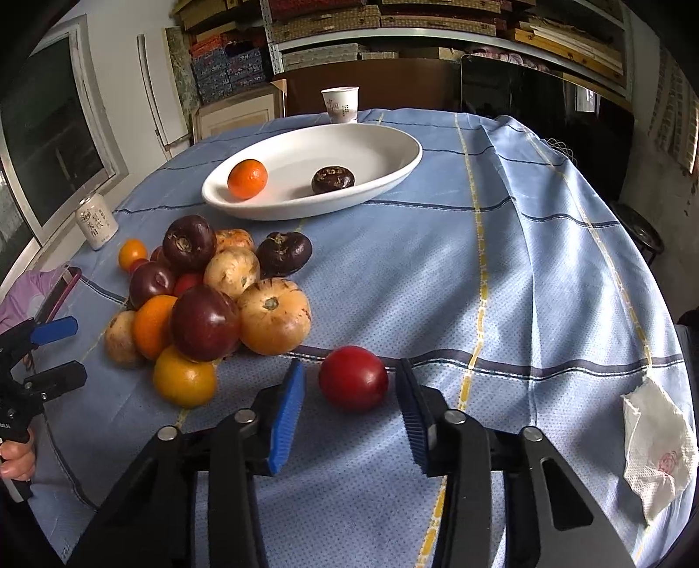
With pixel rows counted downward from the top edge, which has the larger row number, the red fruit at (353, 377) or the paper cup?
The red fruit.
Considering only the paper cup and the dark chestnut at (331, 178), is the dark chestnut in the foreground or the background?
The foreground.
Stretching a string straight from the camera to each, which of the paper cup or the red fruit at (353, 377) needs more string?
The paper cup.
